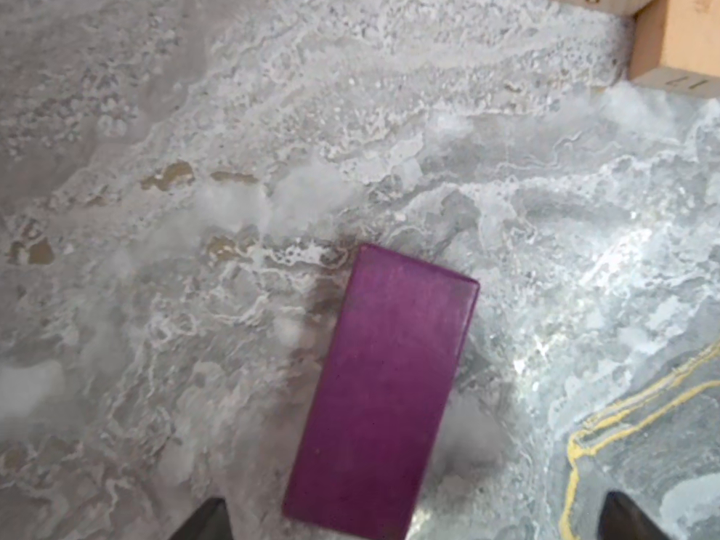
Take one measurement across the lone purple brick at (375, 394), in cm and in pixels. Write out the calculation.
Real size: about 2.8 cm
Endpoints: (320, 378), (443, 414)
Apparent size = sqrt((443 - 320)^2 + (414 - 378)^2) = 128 px
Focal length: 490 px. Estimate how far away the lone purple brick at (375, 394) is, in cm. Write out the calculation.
Depth = focal length * real size / apparent size = 490 * 2.8 / 128 = 10.7 cm
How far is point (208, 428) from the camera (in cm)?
11.8
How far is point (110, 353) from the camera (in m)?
0.12
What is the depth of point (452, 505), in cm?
12.6
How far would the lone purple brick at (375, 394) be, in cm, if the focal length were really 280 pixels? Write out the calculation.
Depth = focal length * real size / apparent size = 280 * 2.8 / 128 = 6.1 cm
